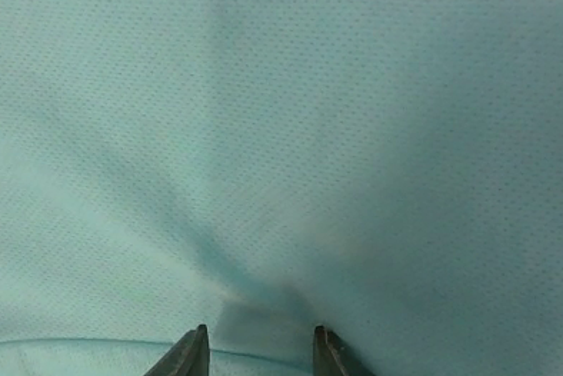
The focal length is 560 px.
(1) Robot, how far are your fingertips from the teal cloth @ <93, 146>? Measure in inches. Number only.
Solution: 2.8
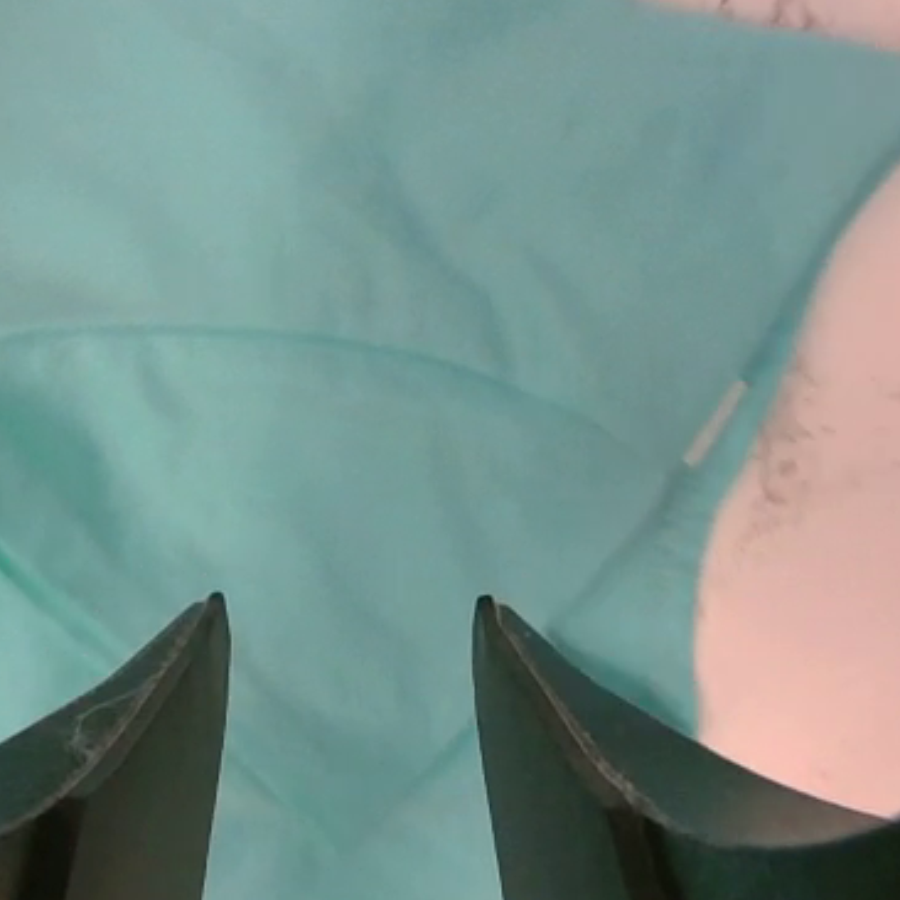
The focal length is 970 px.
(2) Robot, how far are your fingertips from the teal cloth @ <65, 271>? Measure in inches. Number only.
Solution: 6.7
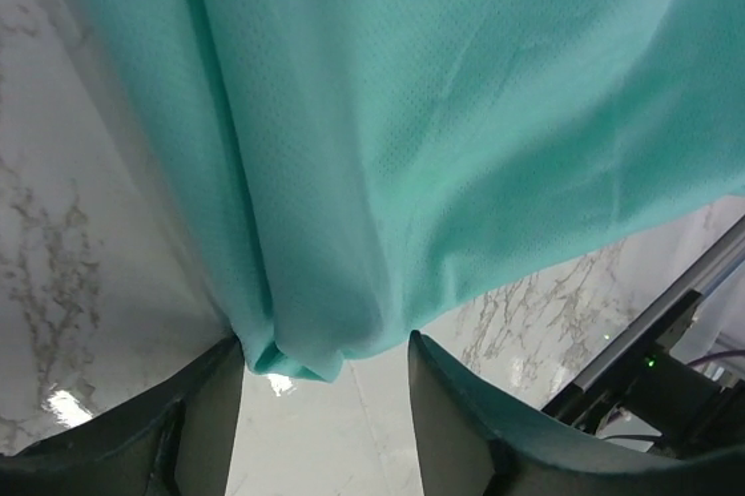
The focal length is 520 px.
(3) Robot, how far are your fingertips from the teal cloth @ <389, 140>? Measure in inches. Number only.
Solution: 2.4
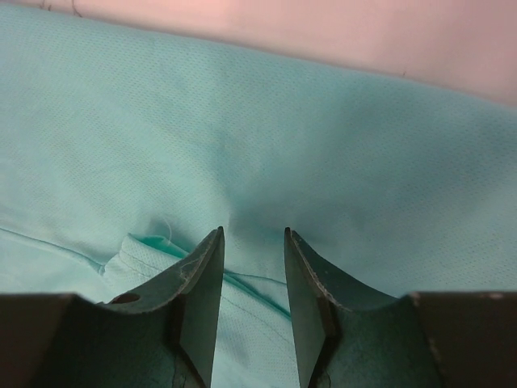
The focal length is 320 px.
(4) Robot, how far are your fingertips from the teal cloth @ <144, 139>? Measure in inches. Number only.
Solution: 2.9
